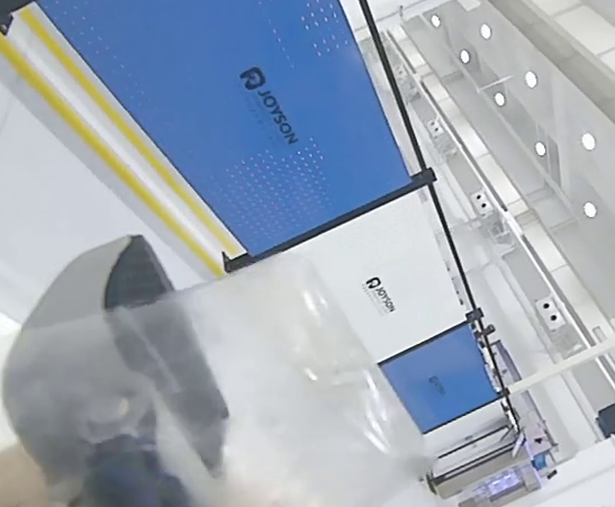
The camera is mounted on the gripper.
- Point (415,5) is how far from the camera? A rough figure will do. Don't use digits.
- Seven hundred forty-one centimetres.
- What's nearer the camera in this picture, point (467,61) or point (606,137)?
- Point (606,137).
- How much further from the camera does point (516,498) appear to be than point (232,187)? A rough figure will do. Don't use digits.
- Two hundred forty-nine centimetres.
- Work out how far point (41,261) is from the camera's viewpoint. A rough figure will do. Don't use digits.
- One hundred sixty-three centimetres.
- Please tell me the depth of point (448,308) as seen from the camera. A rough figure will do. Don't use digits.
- Three hundred thirty-three centimetres.
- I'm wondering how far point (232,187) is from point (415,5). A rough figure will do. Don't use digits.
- Six hundred fourteen centimetres.
